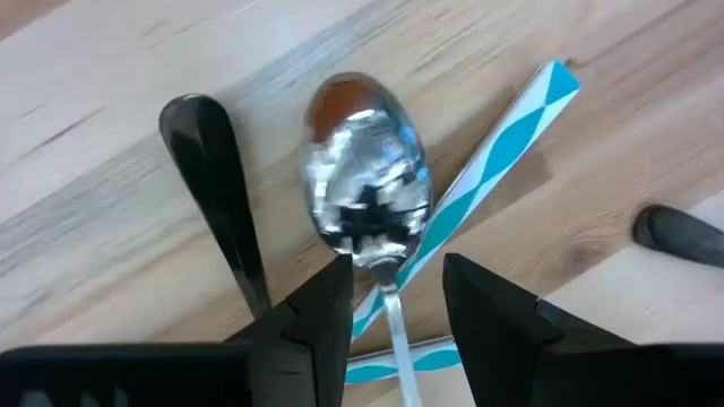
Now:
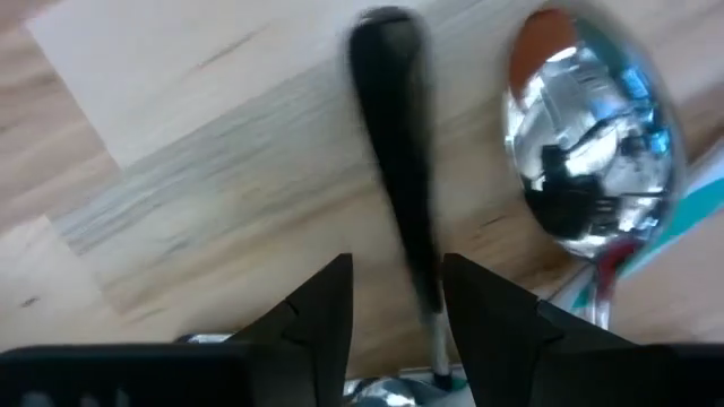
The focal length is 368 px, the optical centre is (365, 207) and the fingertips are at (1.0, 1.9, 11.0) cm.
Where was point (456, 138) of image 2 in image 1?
[273, 183]
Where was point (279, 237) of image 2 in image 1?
[130, 282]
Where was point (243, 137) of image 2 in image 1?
[89, 199]
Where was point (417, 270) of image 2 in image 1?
[260, 295]
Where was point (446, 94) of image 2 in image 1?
[260, 149]
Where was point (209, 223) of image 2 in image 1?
[65, 276]
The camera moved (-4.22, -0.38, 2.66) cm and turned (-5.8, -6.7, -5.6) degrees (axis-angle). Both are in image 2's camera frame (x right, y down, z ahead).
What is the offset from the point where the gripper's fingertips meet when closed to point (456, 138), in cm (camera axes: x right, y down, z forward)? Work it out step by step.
Same point in image 1: (273, 183)
Lens distortion: small
Corrected for the turn = (273, 183) rotated by (5.8, 6.7, 5.6) degrees = (321, 139)
Shift in x = 321 − 456 = -135 px
Pixels from centre = 321 − 365 = -44 px
Depth = (focal length × move right − pixels from centre × move ahead) ÷ shift = (368 × (-4.22) − (-44) × 2.66) ÷ (-135) = (-1552.96 − (-117.04)) ÷ (-135) = -1435.92 ÷ (-135) = 10.6 cm
Right of the camera = (x − centre x) × depth ÷ focal length = (456 − 365) × 10.6 ÷ 368 = 2.6 cm
Down from the camera = (y − centre y) × depth ÷ focal length = (138 − 207) × 10.6 ÷ 368 = -2.0 cm
From the fingertips = (right, down, depth) − fingertips = (2.6, -2.0, 10.6) − (1.0, 1.9, 11.0) = (1.6, -3.9, -0.4) cm
Between the fingers? no
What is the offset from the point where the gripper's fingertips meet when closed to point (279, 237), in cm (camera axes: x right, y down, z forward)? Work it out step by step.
Same point in image 1: (130, 282)
Lens distortion: small
Corrected for the turn = (130, 282) rotated by (5.8, 6.7, 5.6) degrees = (185, 221)
Shift in x = 185 − 279 = -94 px
Pixels from centre = 185 − 365 = -180 px
Depth = (focal length × move right − pixels from centre × move ahead) ÷ shift = (368 × (-4.22) − (-180) × 2.66) ÷ (-94) = (-1552.96 − (-478.8)) ÷ (-94) = -1074.16 ÷ (-94) = 11.4 cm
Right of the camera = (x − centre x) × depth ÷ focal length = (279 − 365) × 11.4 ÷ 368 = -2.7 cm
Down from the camera = (y − centre y) × depth ÷ focal length = (237 − 207) × 11.4 ÷ 368 = 0.9 cm
From the fingertips = (right, down, depth) − fingertips = (-2.7, 0.9, 11.4) − (1.0, 1.9, 11.0) = (-3.7, -1.0, 0.4) cm
Between the fingers? maybe
